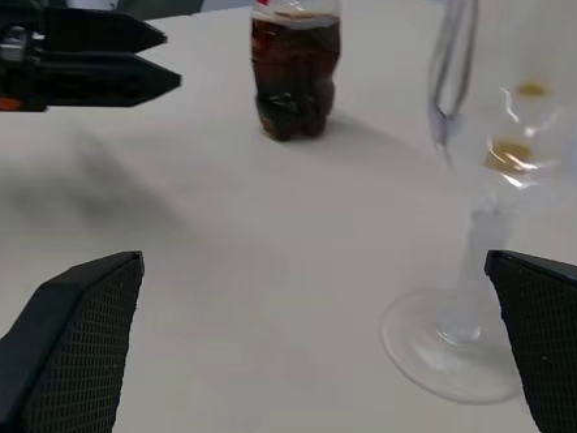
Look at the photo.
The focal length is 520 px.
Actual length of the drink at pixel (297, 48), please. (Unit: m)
Roughly 0.089 meters
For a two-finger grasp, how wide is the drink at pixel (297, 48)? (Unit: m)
Roughly 0.058 meters
